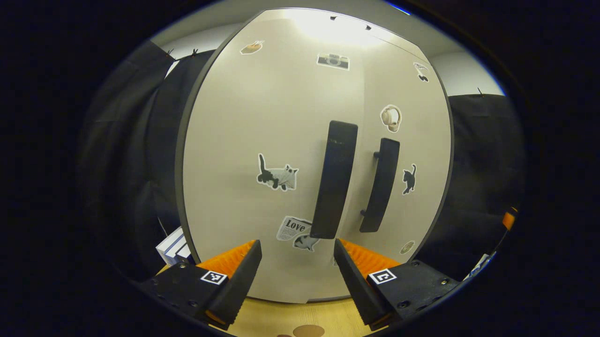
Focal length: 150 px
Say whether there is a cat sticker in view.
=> Yes, there is a cat sticker in view.
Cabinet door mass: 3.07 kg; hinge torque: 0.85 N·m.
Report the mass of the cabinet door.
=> The cabinet door has a mass of 3.07 kg.
Depth-wise, which is further back, the spot at pixel [235, 273] or the spot at pixel [348, 107]?
=> the spot at pixel [348, 107]
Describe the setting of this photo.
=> It is an indoor space with dark curtains on both sides and a light wood surface at the bottom.
Distance, the pale cabinet @ [262, 117] to the spot at pixel [350, 257]?
=> ~19.4 centimeters
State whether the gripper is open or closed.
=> It is open.
